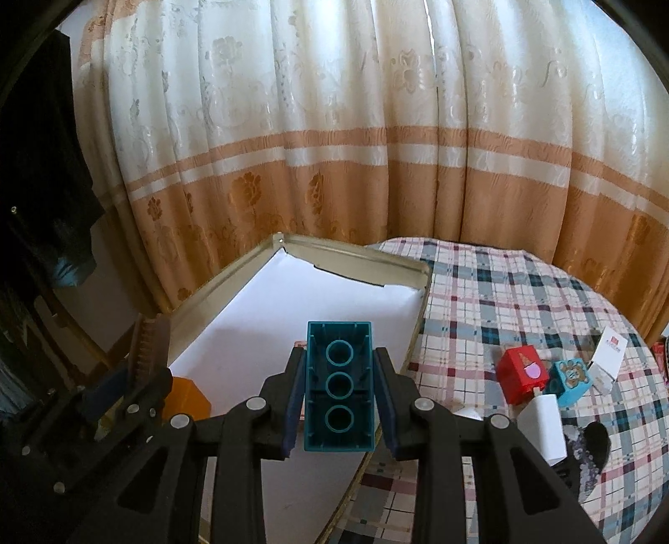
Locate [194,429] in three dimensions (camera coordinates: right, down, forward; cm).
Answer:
(-4.5, 4.5, 6.4)

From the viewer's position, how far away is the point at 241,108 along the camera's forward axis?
1.369ft

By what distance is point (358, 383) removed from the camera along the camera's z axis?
0.113 metres

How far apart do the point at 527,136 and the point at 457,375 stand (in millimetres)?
373

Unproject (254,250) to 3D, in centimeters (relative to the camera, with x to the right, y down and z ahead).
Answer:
(-9.6, -4.5, 28.6)

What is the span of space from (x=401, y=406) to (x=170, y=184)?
0.818 meters

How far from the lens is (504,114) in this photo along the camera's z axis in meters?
0.261

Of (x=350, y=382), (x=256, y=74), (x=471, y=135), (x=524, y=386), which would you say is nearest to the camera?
(x=350, y=382)

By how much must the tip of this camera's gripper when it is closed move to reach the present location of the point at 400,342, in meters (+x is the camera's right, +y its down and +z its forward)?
(0.055, 0.012, 0.094)

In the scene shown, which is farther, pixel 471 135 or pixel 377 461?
pixel 471 135

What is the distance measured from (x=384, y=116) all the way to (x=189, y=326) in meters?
0.399

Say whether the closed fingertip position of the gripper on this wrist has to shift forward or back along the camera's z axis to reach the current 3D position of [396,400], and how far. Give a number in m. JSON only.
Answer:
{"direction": "back", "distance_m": 0.049}

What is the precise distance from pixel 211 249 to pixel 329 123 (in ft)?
1.476

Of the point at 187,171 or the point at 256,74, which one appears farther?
the point at 187,171

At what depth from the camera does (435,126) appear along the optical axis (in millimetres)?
324

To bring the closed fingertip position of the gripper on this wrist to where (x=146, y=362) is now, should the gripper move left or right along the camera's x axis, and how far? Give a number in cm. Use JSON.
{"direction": "left", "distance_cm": 11.8}

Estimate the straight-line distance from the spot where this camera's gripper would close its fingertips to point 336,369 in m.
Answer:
0.015

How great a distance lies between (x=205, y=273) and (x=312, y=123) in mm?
627

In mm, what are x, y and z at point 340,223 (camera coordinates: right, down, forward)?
(6, -135, 521)

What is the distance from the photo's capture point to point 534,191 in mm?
300

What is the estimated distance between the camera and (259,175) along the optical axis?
52.0cm

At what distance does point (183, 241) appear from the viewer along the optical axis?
71.4 centimetres

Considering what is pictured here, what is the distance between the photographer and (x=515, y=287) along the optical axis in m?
0.274

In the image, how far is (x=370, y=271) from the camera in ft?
0.939

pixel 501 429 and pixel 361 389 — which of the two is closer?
pixel 501 429

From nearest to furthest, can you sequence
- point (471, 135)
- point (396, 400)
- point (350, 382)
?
point (396, 400) → point (350, 382) → point (471, 135)

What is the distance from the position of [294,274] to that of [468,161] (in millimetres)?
317
